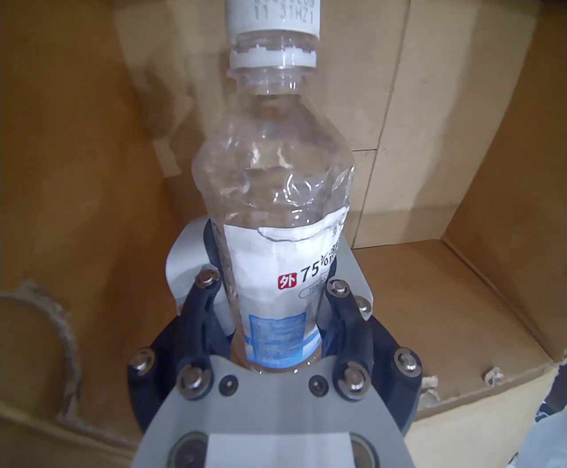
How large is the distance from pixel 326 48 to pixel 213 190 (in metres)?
0.132

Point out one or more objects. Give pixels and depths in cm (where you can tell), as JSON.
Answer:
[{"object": "box floor", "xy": [443, 319], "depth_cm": 17.6}, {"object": "clear plastic bottle", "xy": [274, 186]}]

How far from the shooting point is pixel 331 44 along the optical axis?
0.128 m

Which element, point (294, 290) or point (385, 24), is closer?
point (294, 290)

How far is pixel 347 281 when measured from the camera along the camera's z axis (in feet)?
0.312

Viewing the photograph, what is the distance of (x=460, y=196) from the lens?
0.212 metres

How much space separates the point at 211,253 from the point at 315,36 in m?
0.091

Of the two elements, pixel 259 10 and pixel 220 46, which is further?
pixel 220 46

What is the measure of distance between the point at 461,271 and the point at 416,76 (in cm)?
18.5

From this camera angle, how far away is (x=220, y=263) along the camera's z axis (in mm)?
98

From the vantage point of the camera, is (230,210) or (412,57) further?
(412,57)

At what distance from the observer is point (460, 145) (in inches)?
7.08

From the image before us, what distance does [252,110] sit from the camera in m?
0.067

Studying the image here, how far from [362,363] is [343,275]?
0.133 ft

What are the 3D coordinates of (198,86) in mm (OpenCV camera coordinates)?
(-51, -98, 136)

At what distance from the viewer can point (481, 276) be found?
0.193m

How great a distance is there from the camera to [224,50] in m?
0.127

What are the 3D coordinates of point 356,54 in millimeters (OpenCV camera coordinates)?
(54, -120, 134)
